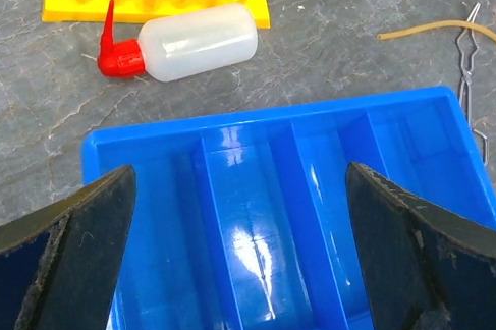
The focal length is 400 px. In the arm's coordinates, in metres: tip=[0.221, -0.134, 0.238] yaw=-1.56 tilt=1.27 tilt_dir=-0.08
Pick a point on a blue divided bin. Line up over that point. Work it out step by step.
Blue divided bin: pixel (240, 275)
Spot straight below the gripper: (173, 237)
Gap right in the image ≈ 0.063 m
Gap up in the image ≈ -0.031 m
Image right, in the arm's axes = (cos(yaw), sin(yaw)) = (cos(-1.56), sin(-1.56)) = (0.011, -1.000)
Image up, in the arm's axes = (-sin(yaw), cos(yaw)) = (1.000, 0.011)
Move = gap right × image right + gap up × image up = 0.063 × (0.011, -1.000) + (-0.031) × (1.000, 0.011) = (-0.030, -0.063) m
Goal = tip + move = (0.221, -0.134) + (-0.030, -0.063) = (0.191, -0.197) m
Length of the move = √((-0.030)² + (-0.063)²) = 0.070 m
Lined up to begin with (within 0.02 m)? 0.070 ≥ 0.02, so no
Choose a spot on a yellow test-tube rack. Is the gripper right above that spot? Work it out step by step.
Yellow test-tube rack: pixel (66, 3)
Spot straight below the gripper: (173, 237)
Gap right in the image ≈ -0.119 m
Gap up in the image ≈ 0.213 m
Image right, in the arm's axes = (cos(yaw), sin(yaw)) = (cos(-1.56), sin(-1.56)) = (0.011, -1.000)
Image up, in the arm's axes = (-sin(yaw), cos(yaw)) = (1.000, 0.011)
Move = gap right × image right + gap up × image up = -0.119 × (0.011, -1.000) + 0.213 × (1.000, 0.011) = (0.212, 0.121) m
Goal = tip + move = (0.221, -0.134) + (0.212, 0.121) = (0.433, -0.013) m
Length of the move = √(0.212² + 0.121²) = 0.244 m
Lined up (within 0.02 m)? 0.244 ≥ 0.02, so no
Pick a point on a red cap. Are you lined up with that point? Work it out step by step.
Red cap: pixel (120, 59)
Spot straight below the gripper: (173, 237)
Gap right in the image ≈ -0.060 m
Gap up in the image ≈ 0.146 m
Image right, in the arm's axes = (cos(yaw), sin(yaw)) = (cos(-1.56), sin(-1.56)) = (0.011, -1.000)
Image up, in the arm's axes = (-sin(yaw), cos(yaw)) = (1.000, 0.011)
Move = gap right × image right + gap up × image up = -0.060 × (0.011, -1.000) + 0.146 × (1.000, 0.011) = (0.145, 0.062) m
Goal = tip + move = (0.221, -0.134) + (0.145, 0.062) = (0.366, -0.072) m
Length of the move = √(0.145² + 0.062²) = 0.158 m
Lined up (within 0.02 m)? 0.158 ≥ 0.02, so no
